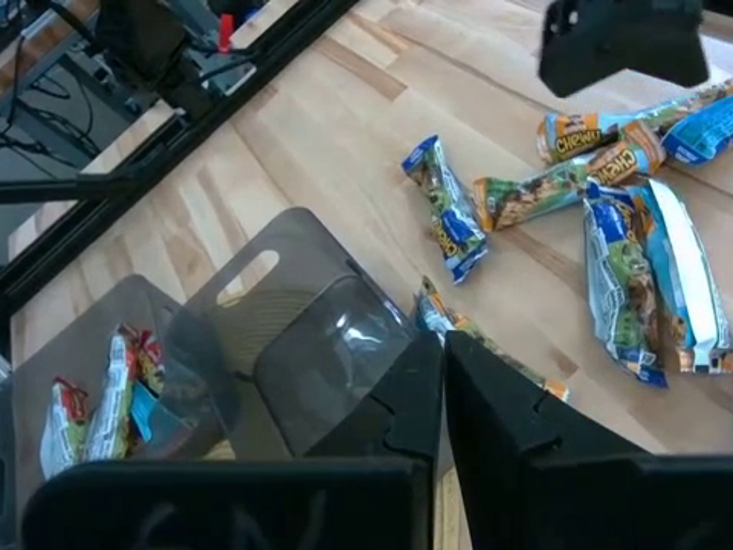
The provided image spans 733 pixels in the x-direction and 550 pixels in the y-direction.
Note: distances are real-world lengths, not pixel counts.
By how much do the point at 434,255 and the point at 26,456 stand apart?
391 millimetres

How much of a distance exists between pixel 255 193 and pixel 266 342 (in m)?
0.193

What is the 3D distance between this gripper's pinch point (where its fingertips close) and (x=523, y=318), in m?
0.230

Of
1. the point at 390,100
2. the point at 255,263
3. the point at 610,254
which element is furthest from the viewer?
the point at 390,100

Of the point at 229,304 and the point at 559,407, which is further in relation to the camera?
the point at 229,304

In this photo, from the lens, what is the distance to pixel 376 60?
0.546 metres

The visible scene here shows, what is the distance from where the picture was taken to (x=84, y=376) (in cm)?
44.9

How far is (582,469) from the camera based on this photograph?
46 millimetres

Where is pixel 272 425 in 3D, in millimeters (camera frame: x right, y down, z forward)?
(-69, 111, 375)

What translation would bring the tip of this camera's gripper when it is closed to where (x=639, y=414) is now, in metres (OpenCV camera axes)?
(0.131, 0.059, 0.154)

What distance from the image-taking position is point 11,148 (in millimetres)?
1536

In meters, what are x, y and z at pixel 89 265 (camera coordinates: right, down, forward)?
(-0.337, -0.012, 0.631)

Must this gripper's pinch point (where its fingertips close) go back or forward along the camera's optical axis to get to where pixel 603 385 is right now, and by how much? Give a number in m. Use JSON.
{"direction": "forward", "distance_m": 0.170}

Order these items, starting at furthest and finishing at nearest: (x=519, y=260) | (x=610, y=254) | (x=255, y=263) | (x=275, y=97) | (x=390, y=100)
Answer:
(x=275, y=97), (x=390, y=100), (x=255, y=263), (x=519, y=260), (x=610, y=254)

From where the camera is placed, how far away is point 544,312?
0.316 meters

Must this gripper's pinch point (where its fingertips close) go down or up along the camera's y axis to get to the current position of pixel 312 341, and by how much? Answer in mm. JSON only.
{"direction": "down", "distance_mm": 34}

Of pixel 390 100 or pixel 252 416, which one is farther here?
pixel 390 100

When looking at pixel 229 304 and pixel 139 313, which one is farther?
pixel 139 313

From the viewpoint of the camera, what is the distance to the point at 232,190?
0.558 metres

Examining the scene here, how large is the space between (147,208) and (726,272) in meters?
0.601

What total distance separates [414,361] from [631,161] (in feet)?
0.963

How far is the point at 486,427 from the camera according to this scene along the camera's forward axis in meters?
0.073

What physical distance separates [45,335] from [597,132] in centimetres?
61.9

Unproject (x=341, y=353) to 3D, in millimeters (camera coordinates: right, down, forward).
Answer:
(-18, 58, 374)

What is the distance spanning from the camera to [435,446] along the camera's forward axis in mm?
61

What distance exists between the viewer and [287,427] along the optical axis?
368 mm
